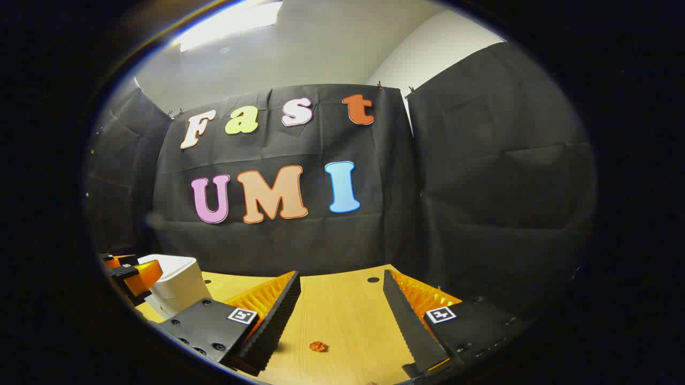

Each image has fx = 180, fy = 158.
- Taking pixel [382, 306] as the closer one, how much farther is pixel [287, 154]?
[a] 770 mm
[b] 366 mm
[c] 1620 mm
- b
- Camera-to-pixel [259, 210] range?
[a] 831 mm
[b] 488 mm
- a
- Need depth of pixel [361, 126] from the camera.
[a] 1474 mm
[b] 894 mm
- b
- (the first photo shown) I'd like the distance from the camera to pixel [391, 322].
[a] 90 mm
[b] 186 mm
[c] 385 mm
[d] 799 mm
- c
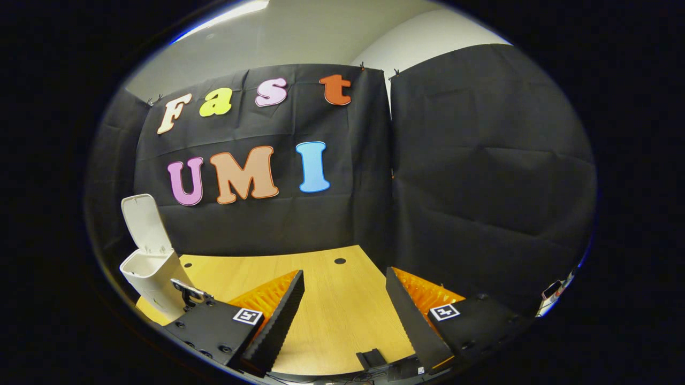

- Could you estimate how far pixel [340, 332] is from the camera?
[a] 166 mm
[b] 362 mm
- b
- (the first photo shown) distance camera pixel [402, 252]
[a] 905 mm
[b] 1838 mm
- a
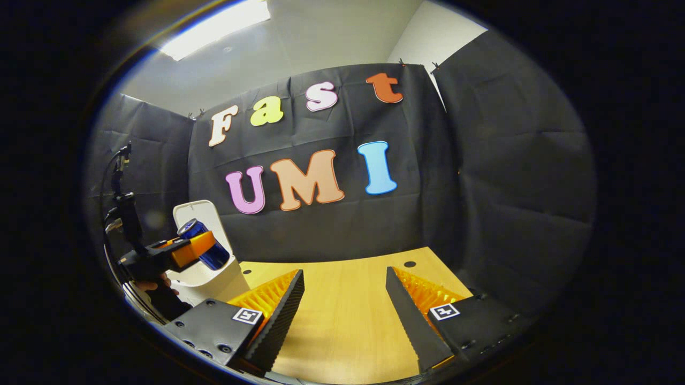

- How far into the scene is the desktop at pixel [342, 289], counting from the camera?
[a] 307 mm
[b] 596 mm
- b
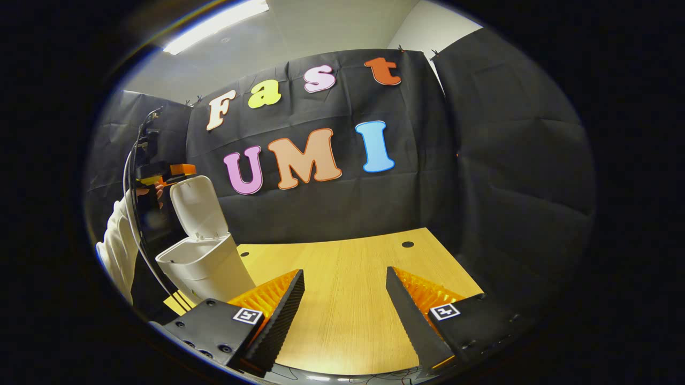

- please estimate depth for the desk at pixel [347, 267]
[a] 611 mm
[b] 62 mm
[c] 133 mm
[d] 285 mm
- a
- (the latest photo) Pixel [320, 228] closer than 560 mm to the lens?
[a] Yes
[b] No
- b
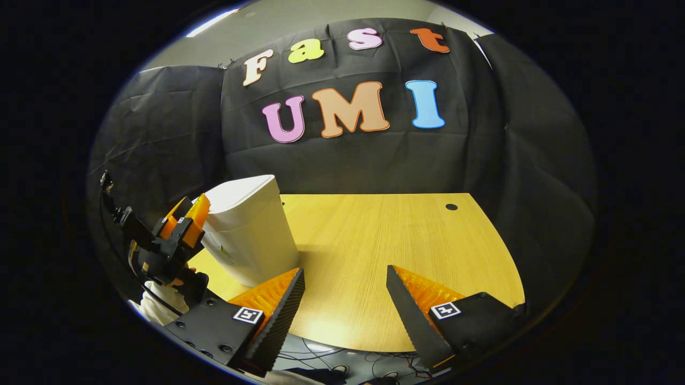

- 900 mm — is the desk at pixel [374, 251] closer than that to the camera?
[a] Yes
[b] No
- a
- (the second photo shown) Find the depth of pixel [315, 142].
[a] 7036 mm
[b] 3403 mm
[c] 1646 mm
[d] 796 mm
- d
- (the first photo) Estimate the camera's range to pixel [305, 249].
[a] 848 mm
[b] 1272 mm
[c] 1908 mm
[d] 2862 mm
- a
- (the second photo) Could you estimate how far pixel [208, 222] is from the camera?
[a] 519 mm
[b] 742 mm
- b
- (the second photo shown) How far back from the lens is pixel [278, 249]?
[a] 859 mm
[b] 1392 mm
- a
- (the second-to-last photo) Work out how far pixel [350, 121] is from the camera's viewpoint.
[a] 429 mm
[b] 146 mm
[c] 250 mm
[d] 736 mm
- d
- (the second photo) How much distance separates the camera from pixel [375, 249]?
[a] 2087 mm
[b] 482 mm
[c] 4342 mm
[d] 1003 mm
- d
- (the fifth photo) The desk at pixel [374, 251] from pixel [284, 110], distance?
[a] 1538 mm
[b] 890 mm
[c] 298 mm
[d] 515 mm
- b
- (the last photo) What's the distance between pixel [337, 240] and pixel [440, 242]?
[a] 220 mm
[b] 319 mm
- b
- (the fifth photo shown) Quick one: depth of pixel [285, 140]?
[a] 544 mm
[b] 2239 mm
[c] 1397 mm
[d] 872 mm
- d
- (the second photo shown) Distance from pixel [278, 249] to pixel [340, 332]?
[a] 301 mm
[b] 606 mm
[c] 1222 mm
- b
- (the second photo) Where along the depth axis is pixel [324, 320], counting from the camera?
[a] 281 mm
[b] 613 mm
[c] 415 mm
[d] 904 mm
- c
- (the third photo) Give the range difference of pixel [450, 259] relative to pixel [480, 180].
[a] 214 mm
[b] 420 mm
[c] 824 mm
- a
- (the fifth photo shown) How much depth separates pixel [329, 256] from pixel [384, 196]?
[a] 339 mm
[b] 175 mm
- a
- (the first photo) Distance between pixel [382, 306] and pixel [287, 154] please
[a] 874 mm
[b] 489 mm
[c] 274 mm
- a
